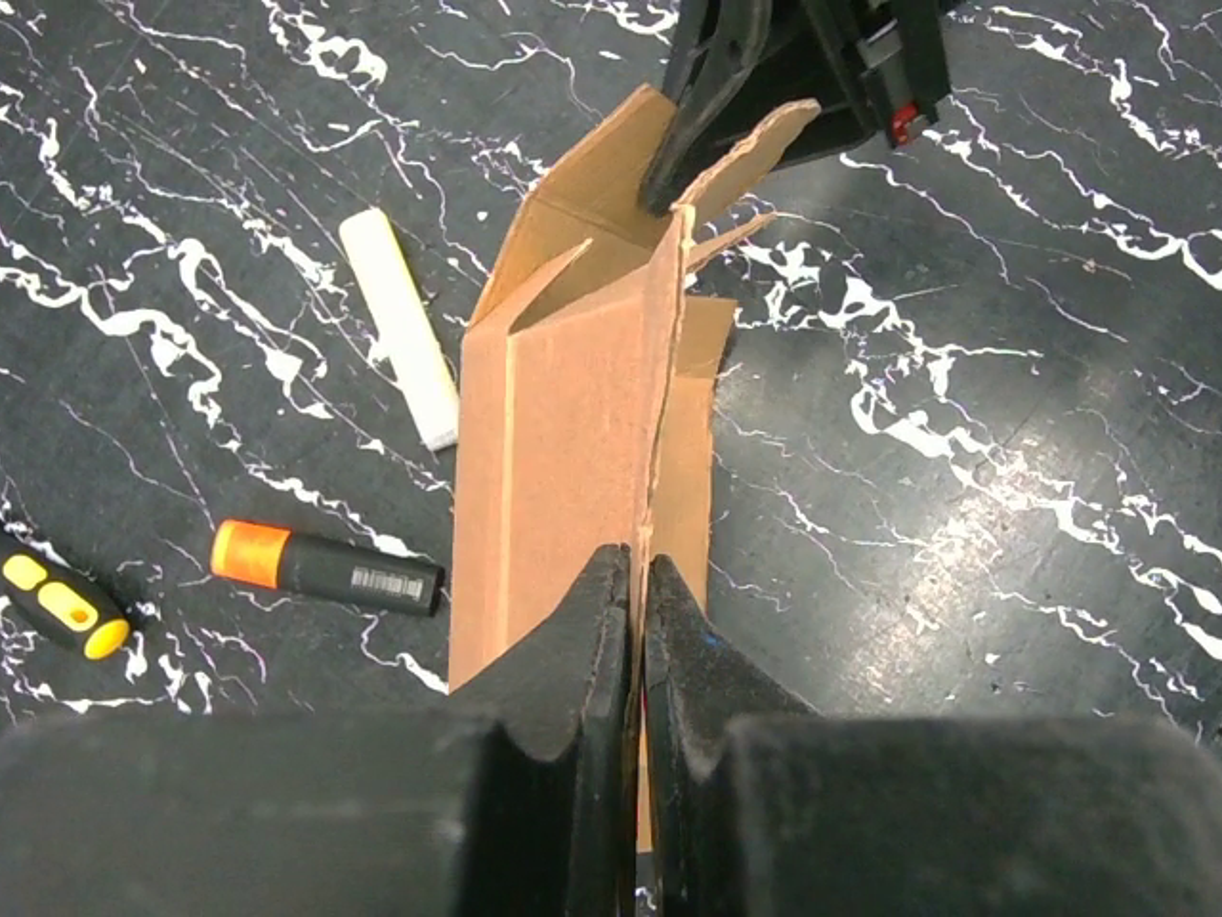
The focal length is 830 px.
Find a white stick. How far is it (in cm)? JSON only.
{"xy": [400, 325], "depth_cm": 38.7}
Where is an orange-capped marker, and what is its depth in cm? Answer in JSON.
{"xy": [321, 566], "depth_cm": 37.7}
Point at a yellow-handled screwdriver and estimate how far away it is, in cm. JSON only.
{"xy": [35, 583], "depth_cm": 37.2}
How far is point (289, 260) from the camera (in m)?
0.408
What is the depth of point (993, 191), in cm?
39.0
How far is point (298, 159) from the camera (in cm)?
41.3
